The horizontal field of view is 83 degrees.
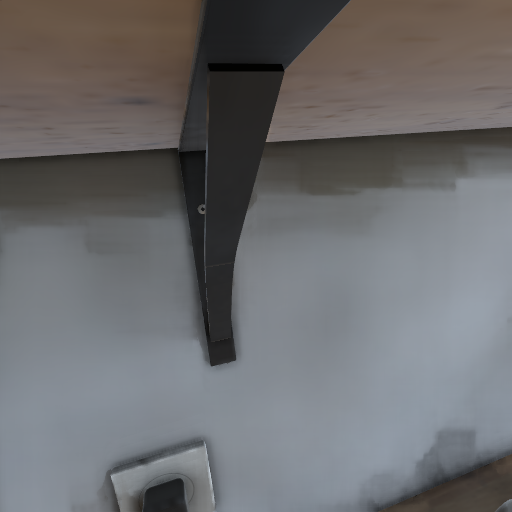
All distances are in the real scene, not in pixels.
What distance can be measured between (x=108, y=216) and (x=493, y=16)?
0.740 feet

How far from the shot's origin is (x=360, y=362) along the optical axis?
317 millimetres

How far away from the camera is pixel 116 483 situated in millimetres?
257

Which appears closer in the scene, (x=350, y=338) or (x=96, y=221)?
(x=96, y=221)

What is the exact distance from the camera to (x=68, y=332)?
22.8cm

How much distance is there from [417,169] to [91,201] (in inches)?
11.46

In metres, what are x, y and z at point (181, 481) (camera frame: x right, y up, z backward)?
(-0.069, -0.208, -0.267)

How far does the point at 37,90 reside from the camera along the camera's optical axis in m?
0.080

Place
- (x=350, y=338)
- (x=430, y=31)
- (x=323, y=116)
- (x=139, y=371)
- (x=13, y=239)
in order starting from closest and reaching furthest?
(x=430, y=31) < (x=323, y=116) < (x=13, y=239) < (x=139, y=371) < (x=350, y=338)

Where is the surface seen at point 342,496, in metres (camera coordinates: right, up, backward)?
(0.106, -0.294, -0.355)

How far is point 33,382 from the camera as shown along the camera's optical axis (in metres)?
0.228

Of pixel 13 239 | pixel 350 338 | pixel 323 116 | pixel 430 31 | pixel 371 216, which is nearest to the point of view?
pixel 430 31

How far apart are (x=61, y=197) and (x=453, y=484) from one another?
578mm

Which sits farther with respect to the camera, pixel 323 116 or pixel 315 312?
pixel 315 312

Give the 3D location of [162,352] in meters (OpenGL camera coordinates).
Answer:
(-0.081, -0.084, -0.252)

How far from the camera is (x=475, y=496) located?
1.257 feet

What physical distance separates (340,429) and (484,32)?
0.363m

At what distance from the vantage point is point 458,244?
0.319 metres

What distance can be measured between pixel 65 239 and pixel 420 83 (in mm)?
233

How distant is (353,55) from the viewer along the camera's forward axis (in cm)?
7.7

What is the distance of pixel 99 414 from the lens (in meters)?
0.249

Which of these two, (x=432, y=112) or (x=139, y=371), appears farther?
(x=139, y=371)

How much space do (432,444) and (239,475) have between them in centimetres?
26.1
